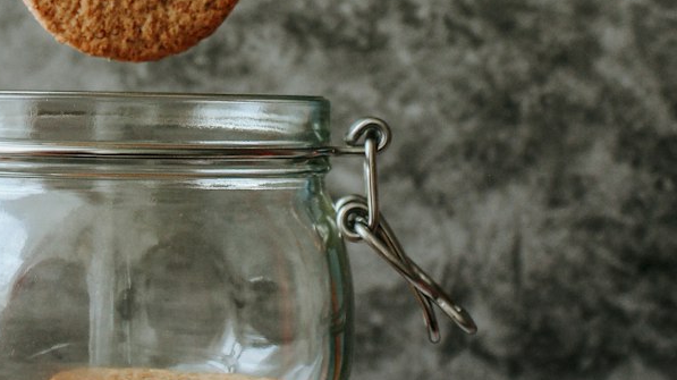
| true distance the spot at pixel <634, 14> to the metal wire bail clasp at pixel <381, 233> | 0.265 metres. |
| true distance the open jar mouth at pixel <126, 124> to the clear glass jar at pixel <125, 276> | 0.039 metres. |
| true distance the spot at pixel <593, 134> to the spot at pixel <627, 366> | 0.089 metres. |
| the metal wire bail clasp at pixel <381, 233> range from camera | 0.590 metres. |
